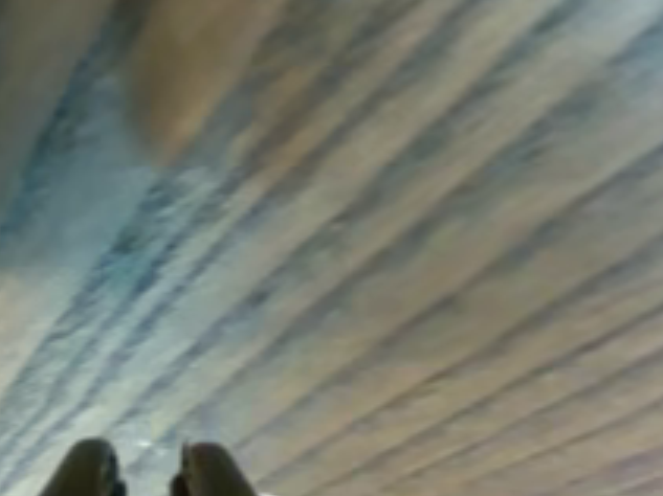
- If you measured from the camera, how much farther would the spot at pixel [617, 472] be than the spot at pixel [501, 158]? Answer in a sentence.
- The depth of the spot at pixel [617, 472] exceeds that of the spot at pixel [501, 158] by 4.6 cm.
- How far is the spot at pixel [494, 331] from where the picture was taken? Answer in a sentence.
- The camera is separated from the spot at pixel [494, 331] by 10.8 cm.
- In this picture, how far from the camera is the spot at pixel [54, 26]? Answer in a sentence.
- Along the camera's viewing axis, the spot at pixel [54, 26] is 7.5 cm out.
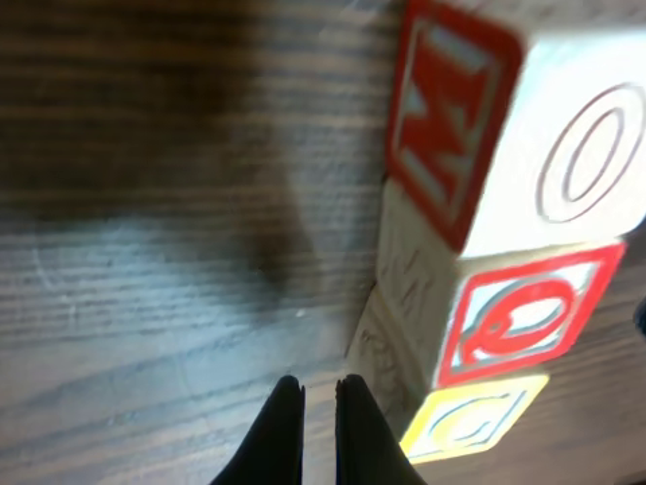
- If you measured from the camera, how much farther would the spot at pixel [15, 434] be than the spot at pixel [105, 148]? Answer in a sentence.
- The depth of the spot at pixel [15, 434] exceeds that of the spot at pixel [105, 148] by 3.5 cm.
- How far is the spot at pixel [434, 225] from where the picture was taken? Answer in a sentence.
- The camera is separated from the spot at pixel [434, 225] by 6.7 cm.
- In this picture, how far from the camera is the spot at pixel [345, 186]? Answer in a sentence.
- Along the camera's viewing axis, the spot at pixel [345, 186] is 8.5 cm out.
